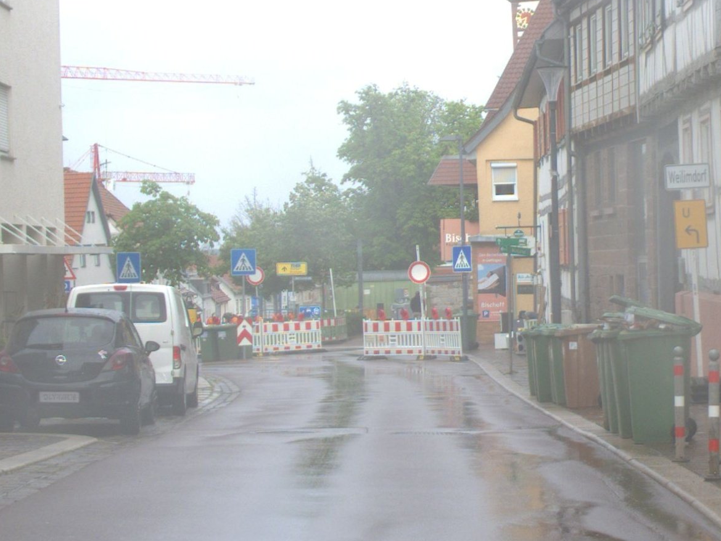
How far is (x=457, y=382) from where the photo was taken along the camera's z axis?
54.9m

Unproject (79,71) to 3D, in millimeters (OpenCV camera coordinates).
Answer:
(-6062, -4267, 45825)

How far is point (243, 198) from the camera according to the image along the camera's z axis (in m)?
61.5

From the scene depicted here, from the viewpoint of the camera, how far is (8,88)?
124ft

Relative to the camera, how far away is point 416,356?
5616 cm

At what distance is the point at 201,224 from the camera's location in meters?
64.6

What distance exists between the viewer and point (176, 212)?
64.7 m

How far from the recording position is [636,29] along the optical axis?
126 feet

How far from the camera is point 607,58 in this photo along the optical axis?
136ft

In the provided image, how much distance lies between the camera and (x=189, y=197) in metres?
65.5

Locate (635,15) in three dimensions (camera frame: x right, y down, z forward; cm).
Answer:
(501, -461, 3839)

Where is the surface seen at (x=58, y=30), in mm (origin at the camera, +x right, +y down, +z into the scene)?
(-6156, -4858, 43333)
